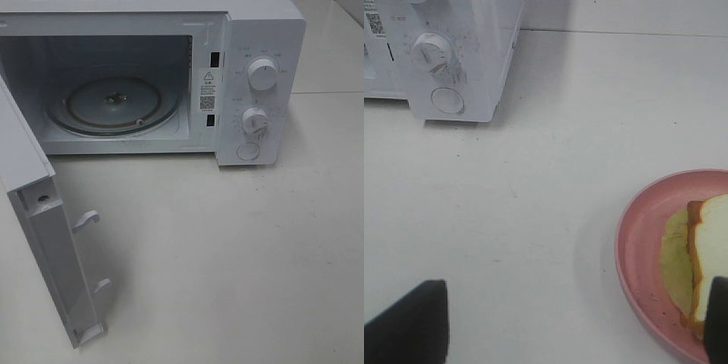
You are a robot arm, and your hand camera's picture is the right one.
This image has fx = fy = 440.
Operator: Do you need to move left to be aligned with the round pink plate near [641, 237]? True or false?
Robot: False.
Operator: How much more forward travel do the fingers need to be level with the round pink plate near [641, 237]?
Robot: 27 centimeters.
